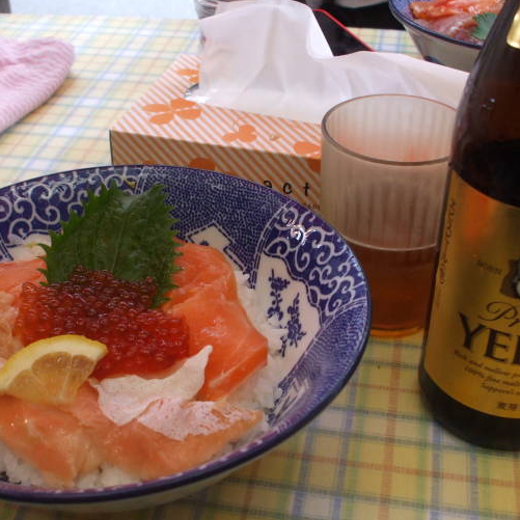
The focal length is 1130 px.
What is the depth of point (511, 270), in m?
0.440
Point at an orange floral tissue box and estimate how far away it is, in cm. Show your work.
Location: (217, 138)
Opposite edges: (126, 113), (319, 165)
Span in pixels = √((319 - 126)² + (165 - 113)²) = 200 px
Actual span ≈ 10.7 cm
Distance from the camera = focal length · actual span / span in pixels = 1130 · 10.7 / 200 = 60.5 cm
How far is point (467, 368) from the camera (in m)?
0.468
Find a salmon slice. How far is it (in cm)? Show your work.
Location: (164, 433)
Opposite edges: (89, 433), (262, 418)
Span in pixels = √((262 - 89)² + (433 - 418)²) = 174 px
Actual span ≈ 7.0 cm
Distance from the camera = focal length · actual span / span in pixels = 1130 · 7.0 / 174 = 45.5 cm
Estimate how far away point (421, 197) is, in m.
0.511
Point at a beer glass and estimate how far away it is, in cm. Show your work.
Location: (389, 196)
Opposite edges: (381, 94), (398, 335)
Span in pixels = √((398 - 381)² + (335 - 94)²) = 242 px
Actual span ≈ 11.4 cm
Distance from the camera = focal length · actual span / span in pixels = 1130 · 11.4 / 242 = 53.2 cm
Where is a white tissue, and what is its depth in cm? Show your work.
Location: (301, 65)
Opposite edges: (201, 51), (461, 88)
Span in pixels = √((461 - 201)² + (88 - 51)²) = 263 px
Actual span ≈ 15.0 cm
Distance from the camera = focal length · actual span / span in pixels = 1130 · 15.0 / 263 = 64.4 cm
